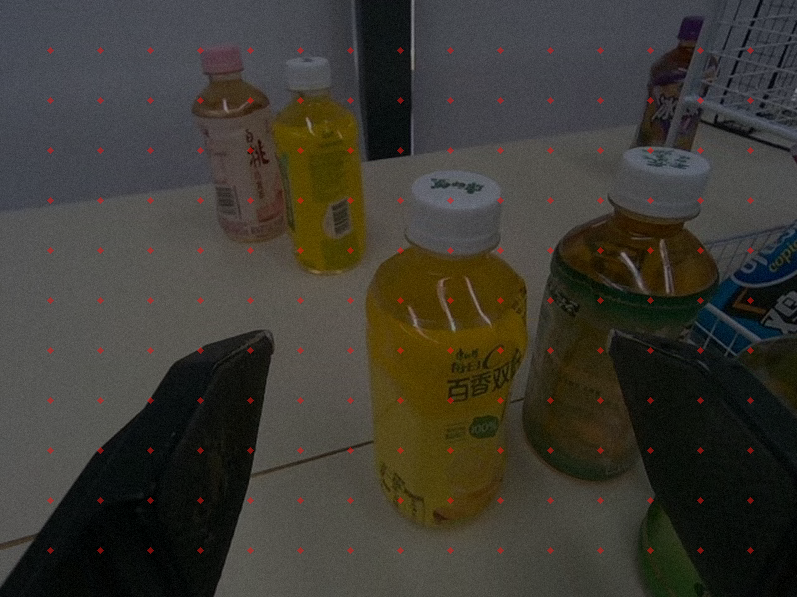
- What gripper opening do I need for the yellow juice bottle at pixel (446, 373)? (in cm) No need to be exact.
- 6 cm
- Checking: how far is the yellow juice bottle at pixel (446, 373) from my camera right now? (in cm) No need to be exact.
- 17 cm
